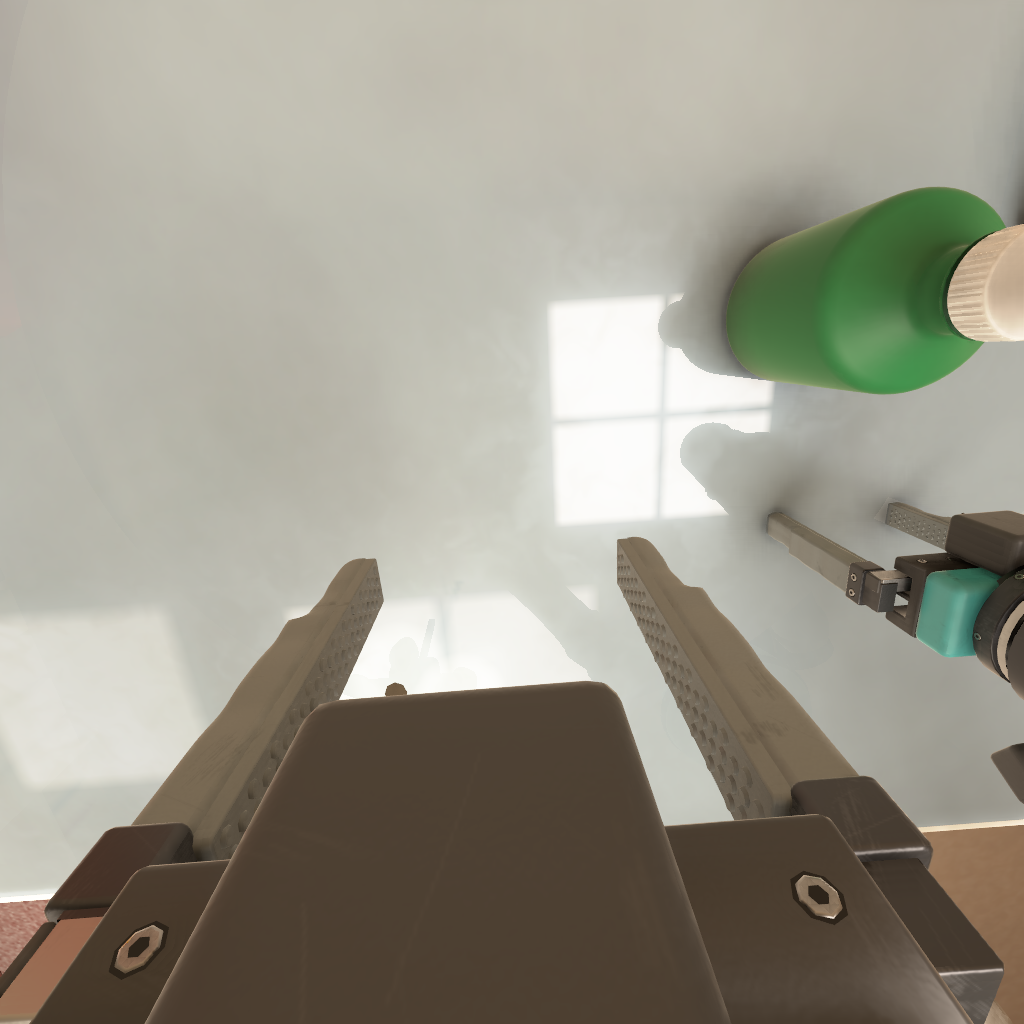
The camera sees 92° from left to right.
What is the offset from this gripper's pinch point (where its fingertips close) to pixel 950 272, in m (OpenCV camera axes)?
(0.174, -0.112, 0.020)

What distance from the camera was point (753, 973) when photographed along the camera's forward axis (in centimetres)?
4.3

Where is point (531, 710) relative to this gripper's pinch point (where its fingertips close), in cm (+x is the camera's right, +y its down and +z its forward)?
(0.6, -0.2, -12.3)

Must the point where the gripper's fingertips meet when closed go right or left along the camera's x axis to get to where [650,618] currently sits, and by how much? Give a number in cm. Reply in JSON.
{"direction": "right", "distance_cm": 4.1}

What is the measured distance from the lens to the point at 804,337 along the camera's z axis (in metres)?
0.242

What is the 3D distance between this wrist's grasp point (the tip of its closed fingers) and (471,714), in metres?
0.123

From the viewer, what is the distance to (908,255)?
207 millimetres

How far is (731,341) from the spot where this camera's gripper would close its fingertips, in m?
0.251

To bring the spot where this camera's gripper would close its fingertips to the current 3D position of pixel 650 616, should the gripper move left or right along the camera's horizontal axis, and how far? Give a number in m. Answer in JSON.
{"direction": "right", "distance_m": 0.041}

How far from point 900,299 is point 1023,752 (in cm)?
22.7

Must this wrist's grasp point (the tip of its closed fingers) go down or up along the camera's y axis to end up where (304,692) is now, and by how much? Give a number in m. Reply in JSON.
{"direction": "down", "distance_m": 0.018}

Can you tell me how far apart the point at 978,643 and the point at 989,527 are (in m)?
0.056

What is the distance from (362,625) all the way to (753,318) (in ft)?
0.904

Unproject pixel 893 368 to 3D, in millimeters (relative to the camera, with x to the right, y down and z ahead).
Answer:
(178, -67, 228)

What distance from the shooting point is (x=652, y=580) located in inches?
5.29

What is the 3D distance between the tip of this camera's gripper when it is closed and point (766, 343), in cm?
22.1

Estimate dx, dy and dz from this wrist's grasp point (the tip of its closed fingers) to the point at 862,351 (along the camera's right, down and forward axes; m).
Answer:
(0.167, -0.094, 0.058)

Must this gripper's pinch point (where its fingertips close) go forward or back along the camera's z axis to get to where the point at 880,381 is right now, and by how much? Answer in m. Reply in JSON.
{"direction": "forward", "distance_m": 0.066}

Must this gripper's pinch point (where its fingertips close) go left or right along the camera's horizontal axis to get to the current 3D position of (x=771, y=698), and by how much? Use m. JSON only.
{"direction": "right", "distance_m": 0.051}

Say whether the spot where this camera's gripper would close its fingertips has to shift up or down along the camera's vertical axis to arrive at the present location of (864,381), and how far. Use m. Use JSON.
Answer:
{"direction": "up", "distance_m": 0.083}
